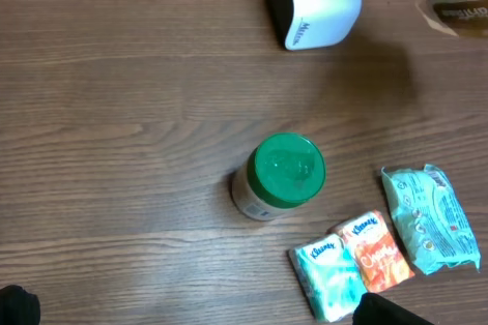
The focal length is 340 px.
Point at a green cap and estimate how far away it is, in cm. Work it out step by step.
Position in the image: (287, 161)
Opposite edges: (260, 197), (314, 144)
Size in pixels = sqrt((314 - 260)^2 + (197 - 144)^2) = 76 px
Actual size ≈ 6.9 cm
Distance = focal length * actual size / size in pixels = 340 * 6.9 / 76 = 30.9 cm
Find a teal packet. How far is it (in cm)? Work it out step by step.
Position in the image: (427, 212)
Opposite edges: (407, 168), (450, 266)
Size in pixels = sqrt((450 - 407)^2 + (266 - 168)^2) = 107 px
Actual size ≈ 11.1 cm
Distance = focal length * actual size / size in pixels = 340 * 11.1 / 107 = 35.3 cm
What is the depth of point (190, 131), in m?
0.381
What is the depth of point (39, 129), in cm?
35.9
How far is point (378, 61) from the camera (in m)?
0.446
